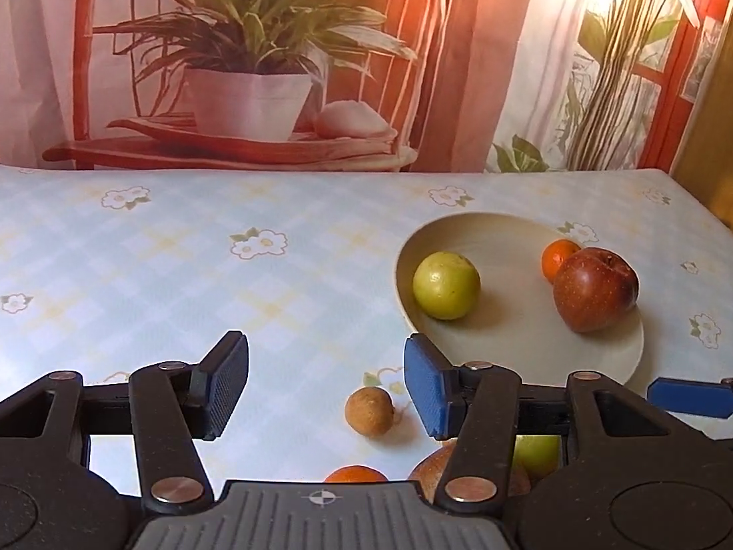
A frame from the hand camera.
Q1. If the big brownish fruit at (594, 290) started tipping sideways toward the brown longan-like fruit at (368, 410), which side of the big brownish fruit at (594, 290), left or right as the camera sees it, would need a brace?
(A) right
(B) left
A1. (B) left

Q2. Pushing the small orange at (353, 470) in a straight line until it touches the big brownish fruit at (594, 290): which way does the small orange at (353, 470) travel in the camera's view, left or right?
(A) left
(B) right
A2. (B) right

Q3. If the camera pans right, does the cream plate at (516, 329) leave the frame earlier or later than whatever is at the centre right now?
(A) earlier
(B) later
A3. (B) later

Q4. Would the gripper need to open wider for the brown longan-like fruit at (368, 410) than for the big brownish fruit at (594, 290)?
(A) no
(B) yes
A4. (A) no

